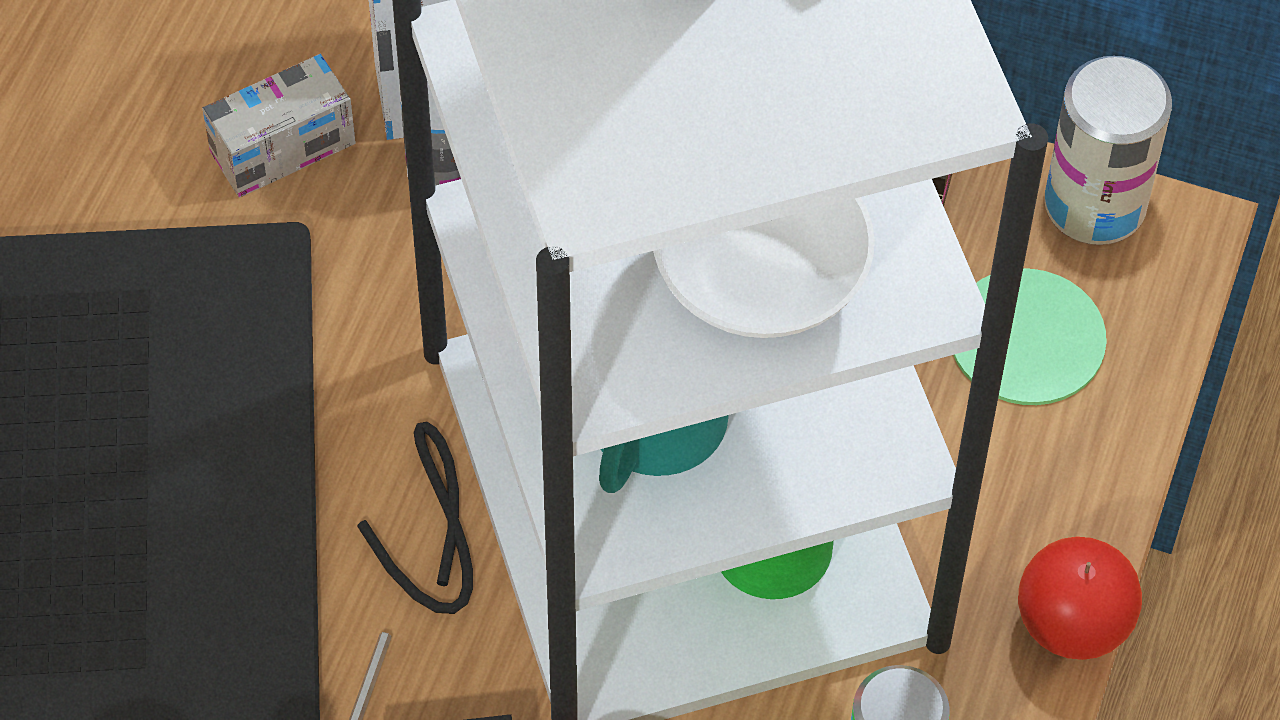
**Question:** What's the range from the camera to the can @ (1107, 149)?
**Answer:** approximately 2.10 m

**Question:** Is the point at (41, 399) more remote from the camera than the point at (1196, 460)? Yes or no?
**Answer:** no

**Question:** Give an estimate of the distance between the can @ (1107, 149) and the coaster @ (1047, 341).
**Answer:** approximately 0.13 m

